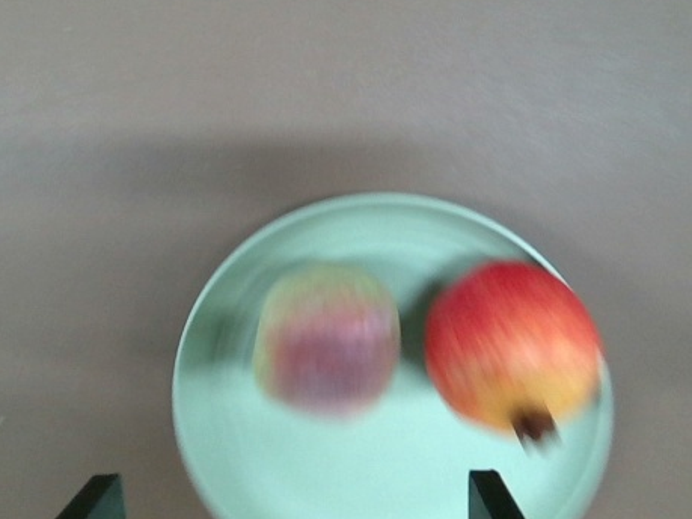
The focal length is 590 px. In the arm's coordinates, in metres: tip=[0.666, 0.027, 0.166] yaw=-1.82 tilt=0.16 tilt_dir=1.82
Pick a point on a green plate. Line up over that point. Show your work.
Green plate: at (350, 509)
Where the gripper would land: (339, 362)
Gap right in the image ≈ -0.002 m
Gap up in the image ≈ -0.113 m
Image right, in the arm's axes = (cos(yaw), sin(yaw)) = (cos(-1.82), sin(-1.82)) = (-0.247, -0.969)
Image up, in the arm's axes = (-sin(yaw), cos(yaw)) = (0.969, -0.247)
Move = gap right × image right + gap up × image up = -0.002 × (-0.247, -0.969) + (-0.113) × (0.969, -0.247) = (-0.109, 0.030) m
New position = tip + move = (0.666, 0.027) + (-0.109, 0.030) = (0.557, 0.057) m
Distance to move = √((-0.109)² + 0.030²) = 0.113 m
Lined up to begin with (within 0.02 m)? 0.113 ≥ 0.02, so no
